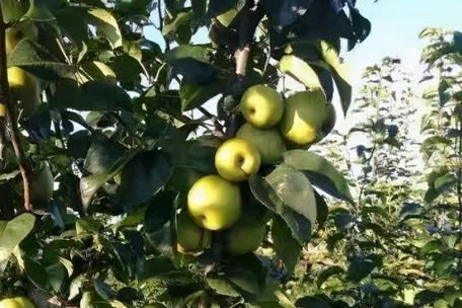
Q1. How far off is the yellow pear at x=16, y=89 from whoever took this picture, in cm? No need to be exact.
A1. 148 cm

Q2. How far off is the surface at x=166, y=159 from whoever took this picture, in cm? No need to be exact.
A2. 151 cm

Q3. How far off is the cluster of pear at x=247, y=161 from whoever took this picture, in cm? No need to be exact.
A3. 148 cm

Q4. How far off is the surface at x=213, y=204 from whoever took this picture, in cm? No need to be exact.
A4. 148 cm

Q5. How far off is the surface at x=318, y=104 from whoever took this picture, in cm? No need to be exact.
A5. 152 cm

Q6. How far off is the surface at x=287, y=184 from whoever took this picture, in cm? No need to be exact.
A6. 142 cm

